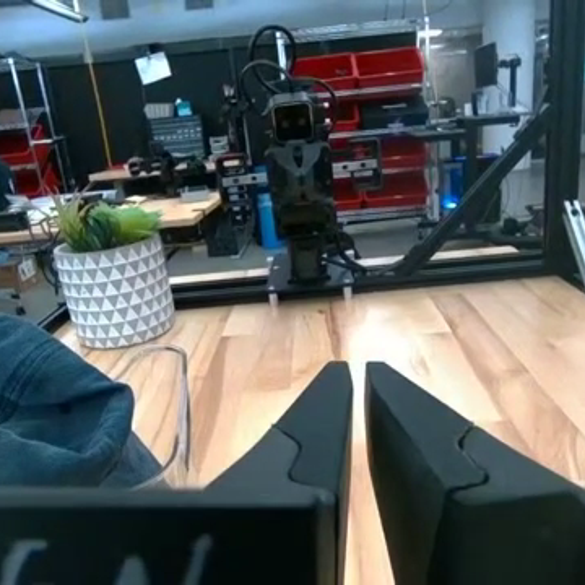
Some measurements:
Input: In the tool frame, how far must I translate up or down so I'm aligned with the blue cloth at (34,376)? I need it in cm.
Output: 8.7 cm down
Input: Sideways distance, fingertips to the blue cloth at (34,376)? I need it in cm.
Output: 16.8 cm left
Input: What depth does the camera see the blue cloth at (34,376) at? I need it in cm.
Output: 29.6 cm
